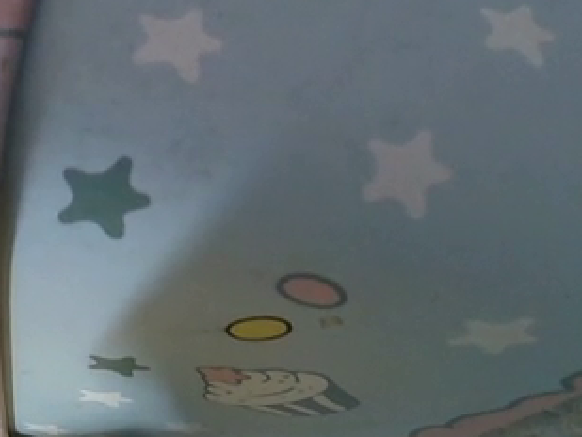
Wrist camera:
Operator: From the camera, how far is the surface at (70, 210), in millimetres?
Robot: 53 millimetres or so.
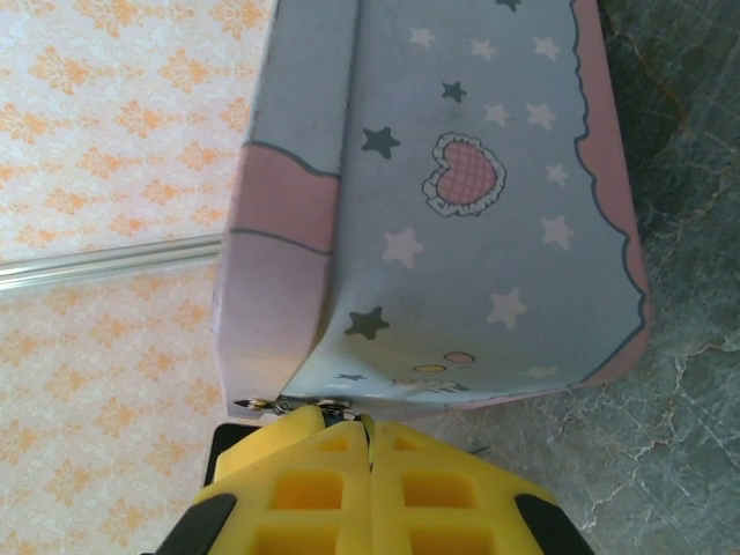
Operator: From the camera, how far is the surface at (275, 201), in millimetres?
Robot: 70 millimetres or so.
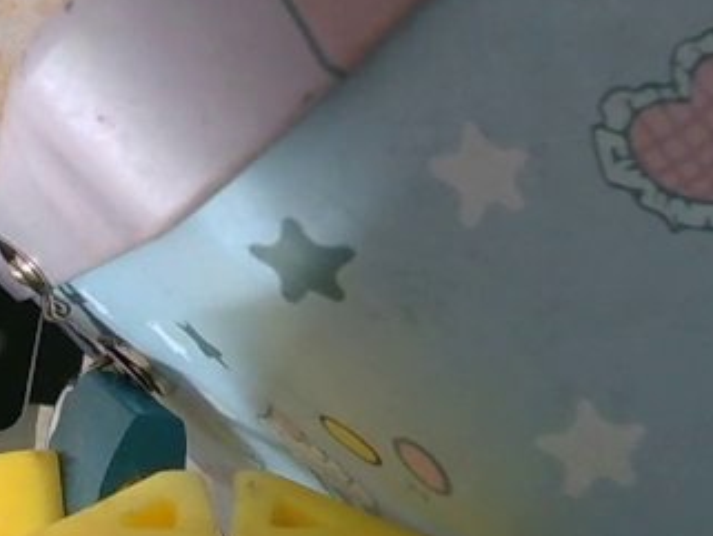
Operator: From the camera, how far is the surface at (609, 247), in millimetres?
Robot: 65 millimetres or so.
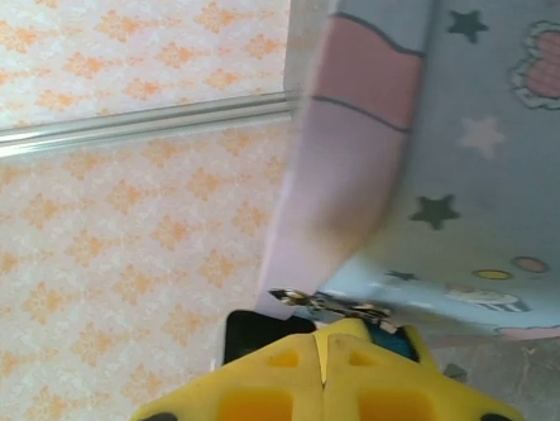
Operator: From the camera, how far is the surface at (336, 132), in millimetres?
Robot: 82 millimetres or so.
